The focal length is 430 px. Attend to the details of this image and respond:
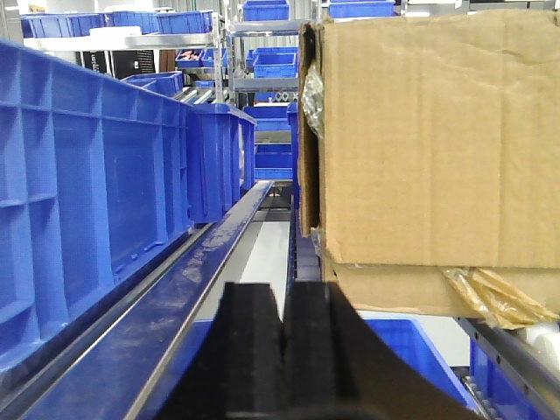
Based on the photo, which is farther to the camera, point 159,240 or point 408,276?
point 159,240

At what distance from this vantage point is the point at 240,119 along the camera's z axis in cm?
75.1

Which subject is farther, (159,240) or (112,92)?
(159,240)

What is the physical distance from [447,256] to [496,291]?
0.038m

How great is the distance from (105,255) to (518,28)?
1.029 feet

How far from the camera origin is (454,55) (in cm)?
26.4

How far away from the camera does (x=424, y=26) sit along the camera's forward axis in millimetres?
265

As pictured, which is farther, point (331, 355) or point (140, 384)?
point (140, 384)

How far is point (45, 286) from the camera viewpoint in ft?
0.824

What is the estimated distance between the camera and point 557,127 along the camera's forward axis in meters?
0.259

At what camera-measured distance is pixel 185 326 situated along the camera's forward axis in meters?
0.234

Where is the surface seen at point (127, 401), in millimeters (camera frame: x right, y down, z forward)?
(-60, 81, 170)

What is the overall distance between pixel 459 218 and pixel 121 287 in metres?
0.263

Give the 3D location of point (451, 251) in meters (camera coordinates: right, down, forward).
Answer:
(0.110, 0.036, 0.277)

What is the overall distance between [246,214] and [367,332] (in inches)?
18.59

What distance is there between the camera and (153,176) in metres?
0.442

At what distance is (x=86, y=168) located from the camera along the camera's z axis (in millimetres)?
301

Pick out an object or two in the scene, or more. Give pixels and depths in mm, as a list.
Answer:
- brown cardboard box [428,141]: 271 mm
